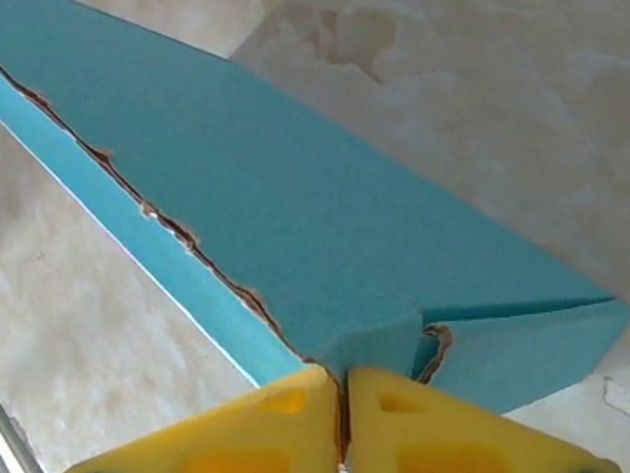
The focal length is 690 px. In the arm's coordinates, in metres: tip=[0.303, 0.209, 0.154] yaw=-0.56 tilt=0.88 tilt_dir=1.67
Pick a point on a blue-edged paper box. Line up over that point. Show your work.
Blue-edged paper box: at (302, 248)
Where the gripper would land: (492, 368)
Gap right in the image ≈ -0.020 m
Gap up in the image ≈ 0.021 m
Image right, in the arm's axes = (cos(yaw), sin(yaw)) = (cos(-0.56), sin(-0.56)) = (0.847, -0.531)
Image up, in the arm's axes = (-sin(yaw), cos(yaw)) = (0.531, 0.847)
Move = gap right * image right + gap up * image up = -0.020 * (0.847, -0.531) + 0.021 * (0.531, 0.847) = (-0.006, 0.028) m
New position = tip + move = (0.303, 0.209) + (-0.006, 0.028) = (0.297, 0.237) m
Distance to move = sqrt((-0.006)^2 + 0.028^2) = 0.029 m
Lined up before the move (within 0.02 m)? 0.029 >= 0.02, so no
